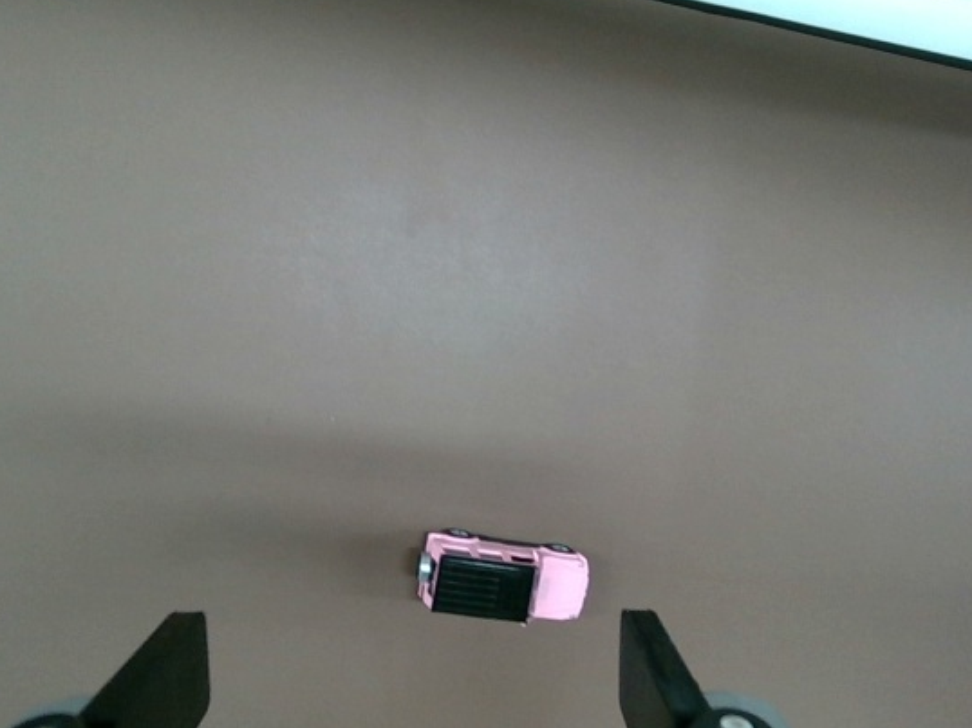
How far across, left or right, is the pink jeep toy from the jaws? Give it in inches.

right by 0.9

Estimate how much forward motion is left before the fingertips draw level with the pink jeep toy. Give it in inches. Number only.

12.7

